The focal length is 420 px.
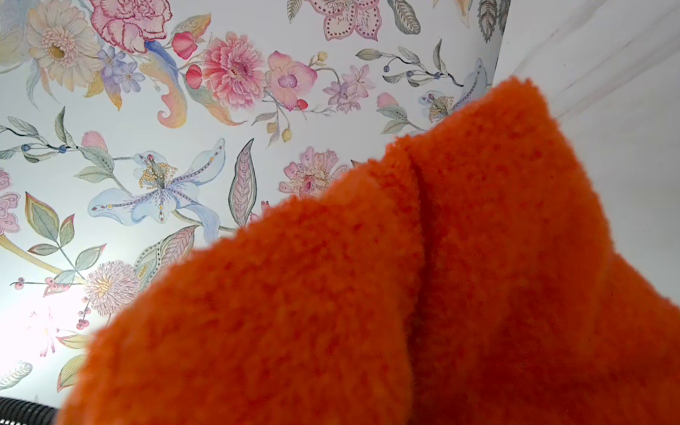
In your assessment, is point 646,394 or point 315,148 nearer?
point 646,394

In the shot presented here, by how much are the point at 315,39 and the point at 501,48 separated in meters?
0.350

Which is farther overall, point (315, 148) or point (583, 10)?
point (315, 148)

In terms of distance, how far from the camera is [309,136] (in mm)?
812

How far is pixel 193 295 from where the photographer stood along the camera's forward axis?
0.062 m

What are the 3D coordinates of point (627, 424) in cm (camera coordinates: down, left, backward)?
(3.7, -5.5, -8.4)

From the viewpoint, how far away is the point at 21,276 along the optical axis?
0.781 meters

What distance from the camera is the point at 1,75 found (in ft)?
2.356

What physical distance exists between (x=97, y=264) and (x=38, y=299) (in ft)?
0.386

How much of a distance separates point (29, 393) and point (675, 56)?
1.103m

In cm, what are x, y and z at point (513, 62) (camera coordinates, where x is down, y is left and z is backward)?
(-24.3, -29.9, -70.1)

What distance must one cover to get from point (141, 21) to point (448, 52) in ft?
1.931

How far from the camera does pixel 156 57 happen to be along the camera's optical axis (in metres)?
0.748

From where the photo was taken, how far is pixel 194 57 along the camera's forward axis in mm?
757

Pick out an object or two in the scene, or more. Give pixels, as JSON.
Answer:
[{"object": "orange fluffy cloth", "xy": [467, 329]}]

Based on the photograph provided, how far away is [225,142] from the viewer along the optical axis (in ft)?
2.598

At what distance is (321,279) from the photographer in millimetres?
67

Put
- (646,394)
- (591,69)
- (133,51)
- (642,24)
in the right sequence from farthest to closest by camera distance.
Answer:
(133,51)
(591,69)
(642,24)
(646,394)
